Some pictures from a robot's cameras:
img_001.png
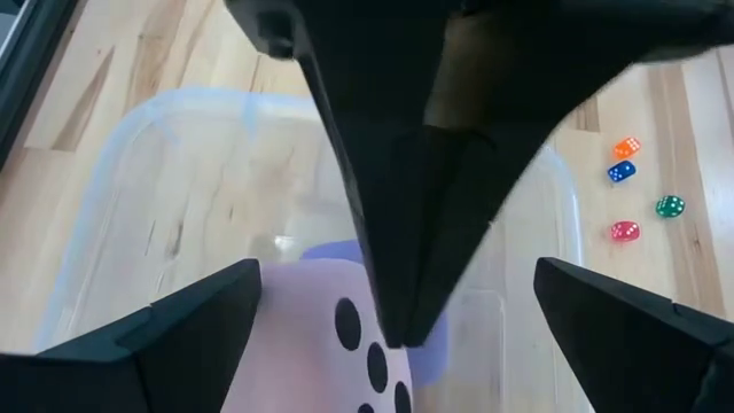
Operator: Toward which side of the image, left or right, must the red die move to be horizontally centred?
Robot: left
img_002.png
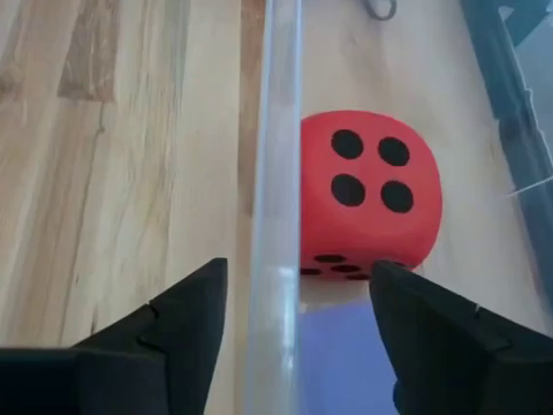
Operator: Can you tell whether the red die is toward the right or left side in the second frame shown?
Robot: right
